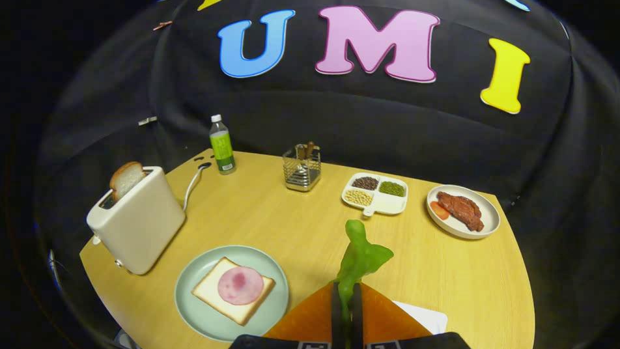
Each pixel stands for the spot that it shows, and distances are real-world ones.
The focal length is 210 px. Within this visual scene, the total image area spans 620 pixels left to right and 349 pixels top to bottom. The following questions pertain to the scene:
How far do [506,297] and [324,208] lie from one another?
17.94 inches

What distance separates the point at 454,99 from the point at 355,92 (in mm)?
298

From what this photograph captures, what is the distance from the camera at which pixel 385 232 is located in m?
0.398

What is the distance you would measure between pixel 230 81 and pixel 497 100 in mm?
928

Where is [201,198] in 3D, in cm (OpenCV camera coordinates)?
(-32.2, 7.0, 56.9)

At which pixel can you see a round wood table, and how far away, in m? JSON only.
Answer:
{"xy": [292, 217], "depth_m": 0.467}

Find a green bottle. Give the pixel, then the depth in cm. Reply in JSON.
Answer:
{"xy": [222, 144], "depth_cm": 63.9}

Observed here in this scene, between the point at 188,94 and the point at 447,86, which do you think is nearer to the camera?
the point at 447,86

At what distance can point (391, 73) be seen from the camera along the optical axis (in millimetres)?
525

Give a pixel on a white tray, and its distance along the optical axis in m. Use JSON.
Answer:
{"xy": [425, 315], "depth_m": 0.206}

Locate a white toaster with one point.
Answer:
(139, 224)

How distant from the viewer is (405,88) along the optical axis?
0.535 m

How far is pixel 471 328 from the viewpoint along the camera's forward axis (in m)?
0.166

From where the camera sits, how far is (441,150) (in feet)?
1.907

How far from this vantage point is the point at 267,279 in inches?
11.22

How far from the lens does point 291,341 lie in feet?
0.192

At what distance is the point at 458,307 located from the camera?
0.692ft

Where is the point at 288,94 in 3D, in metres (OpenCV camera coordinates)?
(-0.081, -0.310, 0.680)

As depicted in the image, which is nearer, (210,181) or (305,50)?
(305,50)

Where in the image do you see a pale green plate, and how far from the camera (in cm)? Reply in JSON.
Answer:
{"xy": [200, 276], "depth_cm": 30.2}

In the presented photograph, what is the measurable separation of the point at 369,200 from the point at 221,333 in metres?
0.440

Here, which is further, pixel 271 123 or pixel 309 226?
pixel 271 123

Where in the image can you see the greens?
(360, 260)
